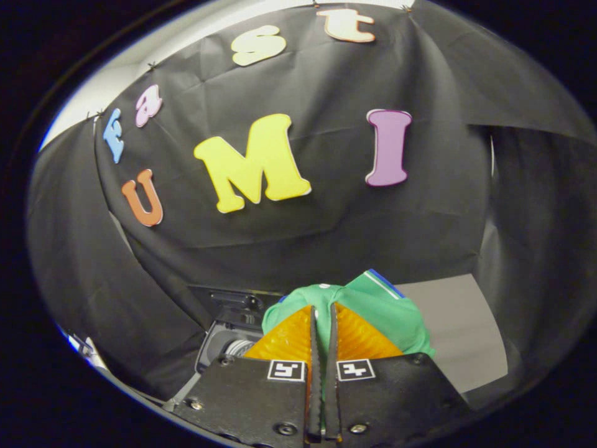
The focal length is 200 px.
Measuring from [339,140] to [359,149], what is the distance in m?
0.069

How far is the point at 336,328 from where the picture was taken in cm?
10.0

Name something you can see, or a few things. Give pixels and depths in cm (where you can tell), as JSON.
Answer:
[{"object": "black cloth wall", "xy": [320, 236], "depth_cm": 73.9}, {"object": "washing machine", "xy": [225, 338], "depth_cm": 61.7}, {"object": "green garment", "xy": [385, 308]}]

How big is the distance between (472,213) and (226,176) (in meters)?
0.913

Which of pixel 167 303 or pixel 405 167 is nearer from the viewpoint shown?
pixel 405 167

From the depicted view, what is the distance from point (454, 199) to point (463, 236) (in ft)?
0.595

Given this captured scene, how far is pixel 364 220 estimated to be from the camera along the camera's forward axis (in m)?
0.682

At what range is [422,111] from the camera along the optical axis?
45.9 cm

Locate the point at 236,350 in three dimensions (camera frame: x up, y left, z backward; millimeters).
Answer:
(-538, 260, -583)

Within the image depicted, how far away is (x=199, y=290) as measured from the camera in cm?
54.7

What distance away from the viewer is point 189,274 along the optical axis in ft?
3.233

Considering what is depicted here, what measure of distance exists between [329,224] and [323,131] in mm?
367

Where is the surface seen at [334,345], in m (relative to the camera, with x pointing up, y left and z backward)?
(-0.071, -0.016, -0.082)

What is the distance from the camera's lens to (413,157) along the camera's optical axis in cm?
54.7

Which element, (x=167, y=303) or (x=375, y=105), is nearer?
(x=375, y=105)

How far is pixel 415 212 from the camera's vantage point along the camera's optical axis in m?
0.627

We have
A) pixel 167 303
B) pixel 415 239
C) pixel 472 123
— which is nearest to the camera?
pixel 472 123

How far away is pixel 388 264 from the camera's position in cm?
73.3
